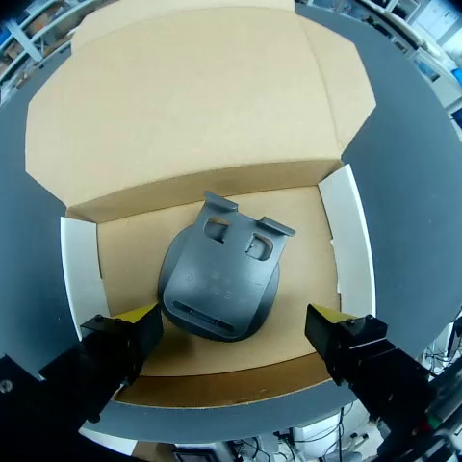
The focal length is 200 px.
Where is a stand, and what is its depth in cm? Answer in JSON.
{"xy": [219, 279], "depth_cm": 13.3}
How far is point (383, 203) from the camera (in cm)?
15.7
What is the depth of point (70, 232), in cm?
11.2
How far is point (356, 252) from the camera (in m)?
0.124
